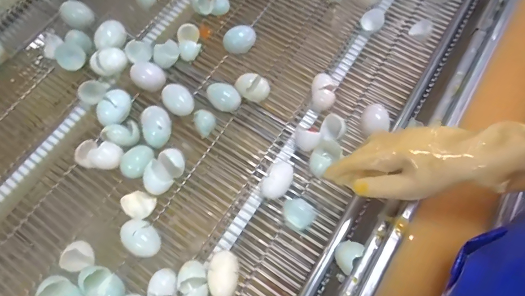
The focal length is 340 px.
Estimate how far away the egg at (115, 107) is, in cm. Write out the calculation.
Endpoints: (113, 89), (113, 124)
Actual span ≈ 5.7 cm
Apparent span = 124 − 89 = 35 px
Distance from the camera = focal length × actual span ÷ apparent span = 340 × 5.7 ÷ 35 = 55.4 cm
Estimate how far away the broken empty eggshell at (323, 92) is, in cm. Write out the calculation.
Endpoints: (323, 72), (323, 110)
Actual span ≈ 6.4 cm
Apparent span = 110 − 72 = 38 px
Distance from the camera = focal length × actual span ÷ apparent span = 340 × 6.4 ÷ 38 = 57.3 cm
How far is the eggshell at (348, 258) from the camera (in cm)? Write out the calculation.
Endpoints: (362, 244), (343, 273)
Actual span ≈ 4.6 cm
Apparent span = √((362 − 343)² + (273 − 244)²) = 35 px
Distance from the camera = focal length × actual span ÷ apparent span = 340 × 4.6 ÷ 35 = 44.7 cm
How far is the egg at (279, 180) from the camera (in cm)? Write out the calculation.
Endpoints: (287, 162), (267, 198)
Actual span ≈ 6.2 cm
Apparent span = √((287 − 267)² + (198 − 162)²) = 41 px
Distance from the camera = focal length × actual span ÷ apparent span = 340 × 6.2 ÷ 41 = 51.4 cm
